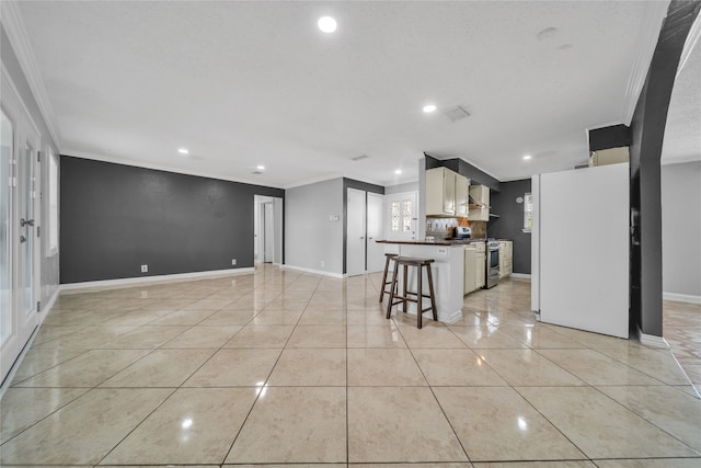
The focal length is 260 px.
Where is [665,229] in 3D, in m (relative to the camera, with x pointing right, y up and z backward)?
(5.53, 0.08, -4.52)

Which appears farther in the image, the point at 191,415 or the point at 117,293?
the point at 117,293

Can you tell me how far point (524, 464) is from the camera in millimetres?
1187

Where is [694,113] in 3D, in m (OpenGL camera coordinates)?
(4.01, 1.40, -2.99)

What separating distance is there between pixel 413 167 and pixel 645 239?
3.73m

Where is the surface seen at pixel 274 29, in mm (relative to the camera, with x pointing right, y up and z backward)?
(-536, 1443, -1812)

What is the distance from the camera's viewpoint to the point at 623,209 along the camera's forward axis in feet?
8.51

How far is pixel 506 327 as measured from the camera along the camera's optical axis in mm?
2945

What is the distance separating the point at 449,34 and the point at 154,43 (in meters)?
2.20

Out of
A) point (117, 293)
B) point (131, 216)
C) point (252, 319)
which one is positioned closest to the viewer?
point (252, 319)

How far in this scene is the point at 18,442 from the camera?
128 cm

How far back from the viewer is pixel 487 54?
2.04 m

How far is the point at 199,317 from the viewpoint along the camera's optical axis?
3215 mm

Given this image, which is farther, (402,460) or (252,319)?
(252,319)

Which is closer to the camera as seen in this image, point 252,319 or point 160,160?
point 252,319

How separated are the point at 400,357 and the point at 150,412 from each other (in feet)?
5.68

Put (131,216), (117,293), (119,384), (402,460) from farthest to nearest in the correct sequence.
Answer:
1. (131,216)
2. (117,293)
3. (119,384)
4. (402,460)

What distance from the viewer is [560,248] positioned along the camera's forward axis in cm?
295

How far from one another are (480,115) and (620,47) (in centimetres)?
124

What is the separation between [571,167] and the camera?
211 inches

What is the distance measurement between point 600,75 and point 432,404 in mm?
3130

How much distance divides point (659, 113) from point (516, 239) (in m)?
4.71

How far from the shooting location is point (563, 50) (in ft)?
6.56
